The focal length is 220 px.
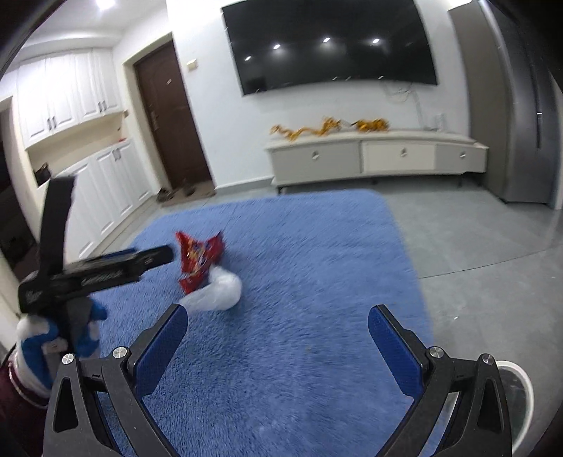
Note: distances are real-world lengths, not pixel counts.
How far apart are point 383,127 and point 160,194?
2463 millimetres

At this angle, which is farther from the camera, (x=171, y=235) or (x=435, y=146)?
(x=435, y=146)

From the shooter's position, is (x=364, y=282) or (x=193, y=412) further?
(x=364, y=282)

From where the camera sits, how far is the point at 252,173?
178.1cm

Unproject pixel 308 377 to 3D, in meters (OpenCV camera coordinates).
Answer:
(0.026, 0.114, 0.161)

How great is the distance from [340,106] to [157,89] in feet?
7.067

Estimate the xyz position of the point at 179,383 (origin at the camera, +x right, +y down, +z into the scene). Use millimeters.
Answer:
(-101, 142, 171)

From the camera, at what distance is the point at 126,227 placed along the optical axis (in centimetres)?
199.0

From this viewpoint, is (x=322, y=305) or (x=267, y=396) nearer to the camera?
(x=267, y=396)

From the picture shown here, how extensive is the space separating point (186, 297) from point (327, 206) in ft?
0.929

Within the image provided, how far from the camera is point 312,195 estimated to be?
1.411ft

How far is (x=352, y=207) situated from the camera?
36.2 centimetres

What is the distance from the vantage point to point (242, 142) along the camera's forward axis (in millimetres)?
1623

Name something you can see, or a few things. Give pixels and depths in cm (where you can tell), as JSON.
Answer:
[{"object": "wrapper", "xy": [218, 291], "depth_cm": 22.3}, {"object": "white trash bin", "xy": [517, 393]}, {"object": "snack bag", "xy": [198, 260], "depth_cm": 27.7}]

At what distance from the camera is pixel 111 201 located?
5.826 ft

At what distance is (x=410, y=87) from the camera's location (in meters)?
1.114

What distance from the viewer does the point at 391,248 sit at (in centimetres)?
26.2

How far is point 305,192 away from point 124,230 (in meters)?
1.958
